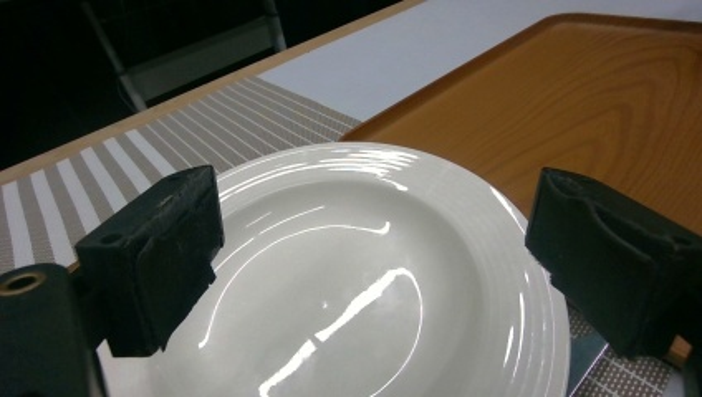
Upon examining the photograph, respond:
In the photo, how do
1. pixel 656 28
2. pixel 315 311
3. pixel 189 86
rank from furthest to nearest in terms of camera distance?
1. pixel 189 86
2. pixel 656 28
3. pixel 315 311

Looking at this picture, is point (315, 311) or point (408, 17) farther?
point (408, 17)

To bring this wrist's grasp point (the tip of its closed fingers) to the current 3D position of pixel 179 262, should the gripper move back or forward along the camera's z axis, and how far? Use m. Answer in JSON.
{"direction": "back", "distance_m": 0.032}

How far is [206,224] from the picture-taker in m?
0.087

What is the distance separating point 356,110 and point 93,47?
1.534 metres

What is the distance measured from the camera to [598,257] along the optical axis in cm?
7.1

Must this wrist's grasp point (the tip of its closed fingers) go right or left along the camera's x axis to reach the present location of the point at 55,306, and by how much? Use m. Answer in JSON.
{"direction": "left", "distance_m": 0.051}

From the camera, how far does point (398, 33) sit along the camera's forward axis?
50.6 centimetres

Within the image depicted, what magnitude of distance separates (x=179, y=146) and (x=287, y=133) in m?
0.106

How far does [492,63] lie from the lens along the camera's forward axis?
376mm

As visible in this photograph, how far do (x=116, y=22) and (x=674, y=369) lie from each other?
1.861 meters

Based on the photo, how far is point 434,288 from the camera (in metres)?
0.177

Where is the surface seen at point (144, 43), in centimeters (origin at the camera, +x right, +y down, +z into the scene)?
(-89.6, -67.3, 154.7)

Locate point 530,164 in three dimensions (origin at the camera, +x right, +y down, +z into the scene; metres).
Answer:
(0.123, -0.023, 0.245)

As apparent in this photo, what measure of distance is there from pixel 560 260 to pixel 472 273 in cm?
8.6

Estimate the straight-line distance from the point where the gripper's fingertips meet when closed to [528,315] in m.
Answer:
0.088

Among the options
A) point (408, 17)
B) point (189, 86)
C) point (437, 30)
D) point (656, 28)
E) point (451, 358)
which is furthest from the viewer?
point (189, 86)

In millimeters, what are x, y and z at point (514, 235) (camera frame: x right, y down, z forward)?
(75, 17, 166)

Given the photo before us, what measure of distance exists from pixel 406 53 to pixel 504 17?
0.172 m

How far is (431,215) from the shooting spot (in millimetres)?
194

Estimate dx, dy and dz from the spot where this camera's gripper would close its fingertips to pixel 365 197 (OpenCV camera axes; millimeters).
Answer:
(4, 4, 112)

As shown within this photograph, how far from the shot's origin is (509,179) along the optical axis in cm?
23.6

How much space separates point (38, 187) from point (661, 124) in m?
0.514

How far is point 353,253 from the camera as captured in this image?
0.670 ft

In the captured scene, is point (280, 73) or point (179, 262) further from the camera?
point (280, 73)

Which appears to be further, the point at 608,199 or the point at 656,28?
the point at 656,28

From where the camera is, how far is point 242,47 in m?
1.792
